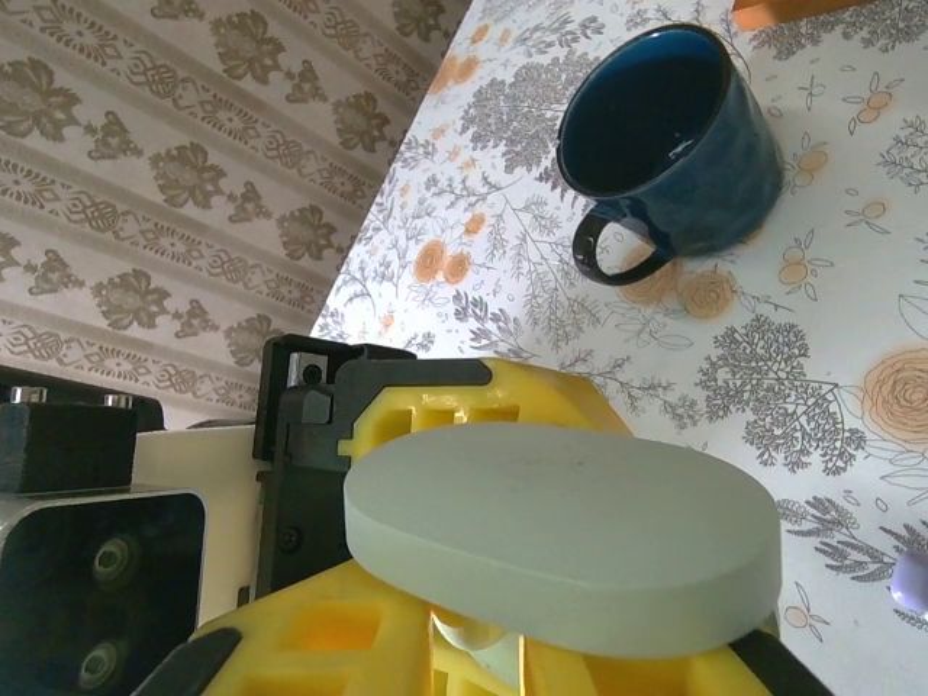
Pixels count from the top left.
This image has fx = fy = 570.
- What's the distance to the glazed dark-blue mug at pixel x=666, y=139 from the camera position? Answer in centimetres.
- 32.4 centimetres.
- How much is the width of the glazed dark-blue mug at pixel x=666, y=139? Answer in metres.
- 0.092 metres.
